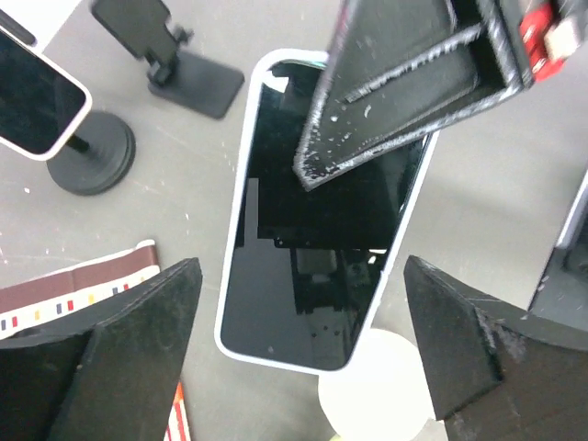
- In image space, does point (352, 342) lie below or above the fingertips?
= below
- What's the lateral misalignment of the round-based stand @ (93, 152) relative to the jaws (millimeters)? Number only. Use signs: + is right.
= -256
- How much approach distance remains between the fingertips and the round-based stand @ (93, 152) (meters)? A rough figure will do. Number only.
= 0.26
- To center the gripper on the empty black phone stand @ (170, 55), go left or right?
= left
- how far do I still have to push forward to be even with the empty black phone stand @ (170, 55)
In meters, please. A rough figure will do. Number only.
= 0.33
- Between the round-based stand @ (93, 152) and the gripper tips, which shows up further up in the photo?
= the round-based stand @ (93, 152)
